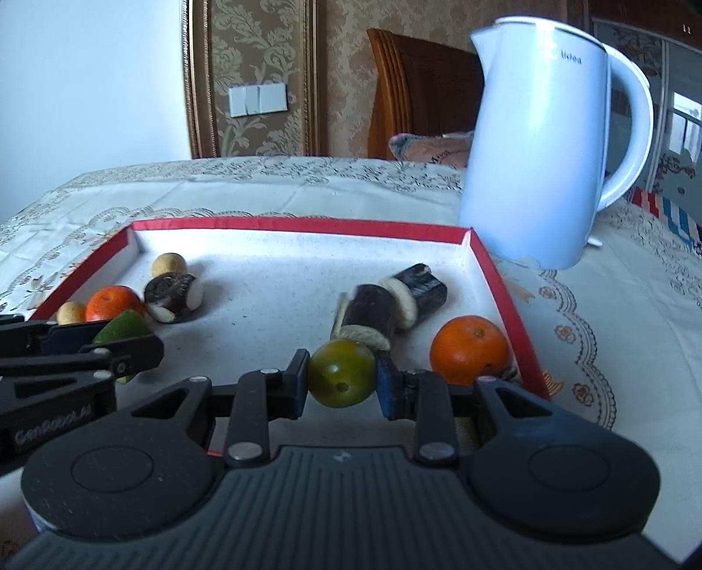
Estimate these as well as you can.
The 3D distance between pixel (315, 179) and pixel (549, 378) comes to 38.8 cm.
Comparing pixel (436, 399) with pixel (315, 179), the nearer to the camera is pixel (436, 399).
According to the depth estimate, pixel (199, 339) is 19.6 cm from the camera.
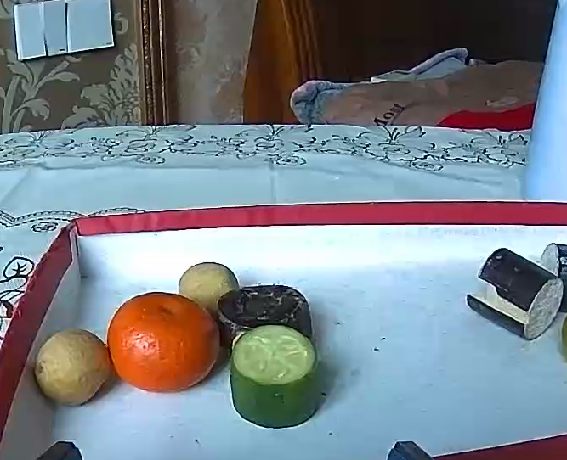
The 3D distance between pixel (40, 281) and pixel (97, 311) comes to 4.3 cm.
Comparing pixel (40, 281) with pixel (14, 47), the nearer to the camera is pixel (40, 281).
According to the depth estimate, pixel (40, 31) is 91.9 cm from the camera.
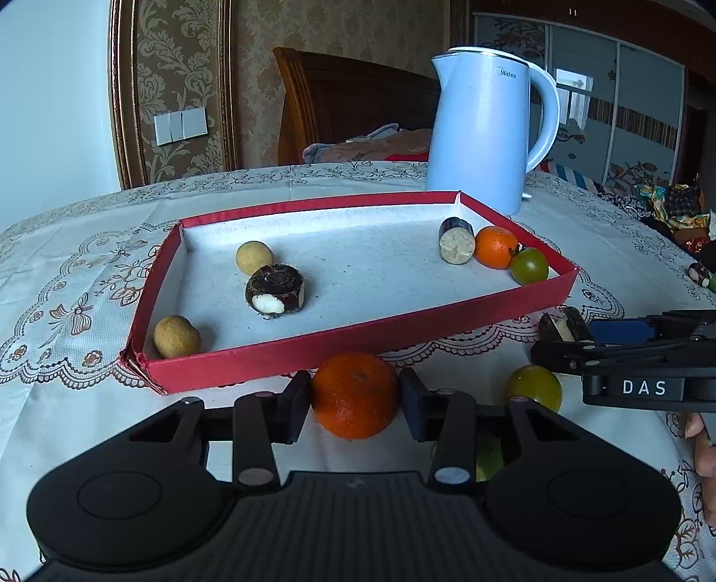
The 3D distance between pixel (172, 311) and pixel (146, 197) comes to 40.1 cm.
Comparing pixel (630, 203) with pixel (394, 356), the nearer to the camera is pixel (394, 356).
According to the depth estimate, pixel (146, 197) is 49.0 cm from the camera.
